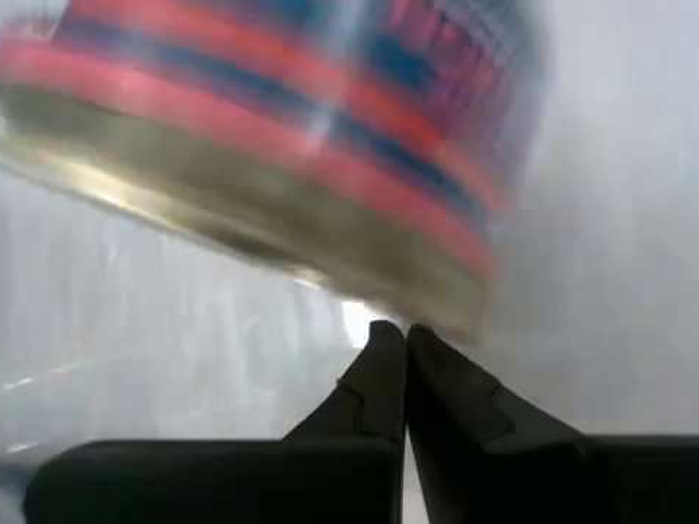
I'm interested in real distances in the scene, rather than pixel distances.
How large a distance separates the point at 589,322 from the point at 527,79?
62 mm

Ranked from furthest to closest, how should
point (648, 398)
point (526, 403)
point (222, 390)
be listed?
1. point (222, 390)
2. point (648, 398)
3. point (526, 403)

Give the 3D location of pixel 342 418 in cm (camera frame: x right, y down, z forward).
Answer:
(-0.1, 2.1, 6.3)

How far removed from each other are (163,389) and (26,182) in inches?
3.41

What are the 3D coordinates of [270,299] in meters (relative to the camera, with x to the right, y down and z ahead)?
(-0.022, 0.010, 0.132)

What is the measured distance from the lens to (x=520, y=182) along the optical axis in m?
0.117

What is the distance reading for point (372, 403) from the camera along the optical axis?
6.7cm

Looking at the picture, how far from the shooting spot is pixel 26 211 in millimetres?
157

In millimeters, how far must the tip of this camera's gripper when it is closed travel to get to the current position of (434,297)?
15

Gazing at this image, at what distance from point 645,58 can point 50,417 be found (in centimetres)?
19.3

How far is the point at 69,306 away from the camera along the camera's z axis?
148 millimetres

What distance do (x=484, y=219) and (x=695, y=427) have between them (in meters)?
0.065

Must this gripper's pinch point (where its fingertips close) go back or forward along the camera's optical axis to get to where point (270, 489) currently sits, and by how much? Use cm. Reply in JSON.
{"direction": "back", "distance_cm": 7.3}

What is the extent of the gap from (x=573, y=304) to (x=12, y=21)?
207 mm

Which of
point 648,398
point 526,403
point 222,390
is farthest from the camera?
point 222,390

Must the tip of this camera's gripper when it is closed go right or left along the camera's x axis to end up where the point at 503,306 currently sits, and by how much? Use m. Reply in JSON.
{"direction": "right", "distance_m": 0.026}

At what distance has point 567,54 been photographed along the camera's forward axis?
117 mm

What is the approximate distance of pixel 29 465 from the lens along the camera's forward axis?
0.145 meters

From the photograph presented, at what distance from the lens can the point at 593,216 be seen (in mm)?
111

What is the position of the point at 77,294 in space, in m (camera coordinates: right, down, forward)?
(-0.085, 0.010, 0.147)

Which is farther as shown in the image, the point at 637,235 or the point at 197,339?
the point at 197,339

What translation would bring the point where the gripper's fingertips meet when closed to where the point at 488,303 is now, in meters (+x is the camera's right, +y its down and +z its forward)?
(0.022, -0.010, 0.007)

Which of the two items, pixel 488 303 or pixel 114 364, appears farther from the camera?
pixel 114 364

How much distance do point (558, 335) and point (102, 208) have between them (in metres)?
0.138

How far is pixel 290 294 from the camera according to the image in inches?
5.14

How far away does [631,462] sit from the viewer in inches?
1.35

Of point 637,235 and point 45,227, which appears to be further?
point 45,227
